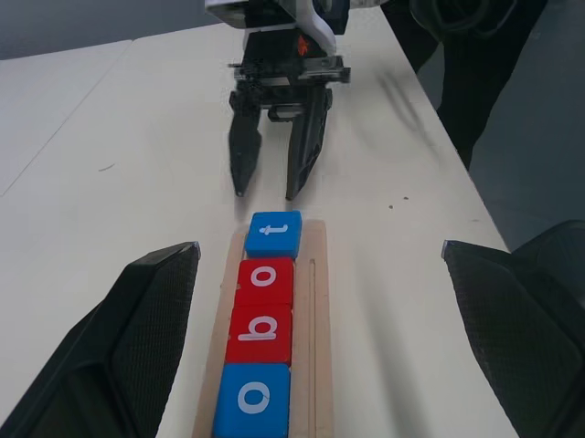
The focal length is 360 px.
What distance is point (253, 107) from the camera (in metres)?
0.253

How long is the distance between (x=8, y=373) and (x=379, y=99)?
1.117 ft

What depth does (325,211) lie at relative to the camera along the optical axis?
0.809 feet

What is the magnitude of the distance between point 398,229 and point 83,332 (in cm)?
19.6

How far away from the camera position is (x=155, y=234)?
0.253 meters

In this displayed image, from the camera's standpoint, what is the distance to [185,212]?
263 millimetres

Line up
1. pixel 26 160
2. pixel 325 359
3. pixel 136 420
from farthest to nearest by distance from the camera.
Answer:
pixel 26 160, pixel 325 359, pixel 136 420

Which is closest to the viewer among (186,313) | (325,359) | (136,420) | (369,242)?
(136,420)

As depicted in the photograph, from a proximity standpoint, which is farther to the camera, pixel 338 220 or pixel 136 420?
pixel 338 220

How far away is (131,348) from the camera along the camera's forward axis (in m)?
0.063

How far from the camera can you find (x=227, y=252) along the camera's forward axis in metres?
0.231

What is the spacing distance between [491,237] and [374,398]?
12.0 centimetres

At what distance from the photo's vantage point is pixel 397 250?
0.217 m

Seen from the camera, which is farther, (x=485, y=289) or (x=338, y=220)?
(x=338, y=220)

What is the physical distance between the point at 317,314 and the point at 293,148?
10.9 cm

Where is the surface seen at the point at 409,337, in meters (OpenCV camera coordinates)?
(0.058, 0.058, 0.179)

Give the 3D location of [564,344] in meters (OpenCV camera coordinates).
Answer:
(0.046, 0.021, 0.060)

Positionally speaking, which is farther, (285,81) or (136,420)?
(285,81)

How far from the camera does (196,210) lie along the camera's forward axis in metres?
0.261

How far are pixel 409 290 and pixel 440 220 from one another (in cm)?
6.0

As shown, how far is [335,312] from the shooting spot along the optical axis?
195mm

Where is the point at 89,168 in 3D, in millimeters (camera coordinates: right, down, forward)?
(-188, -49, 327)

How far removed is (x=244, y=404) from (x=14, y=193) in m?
0.310
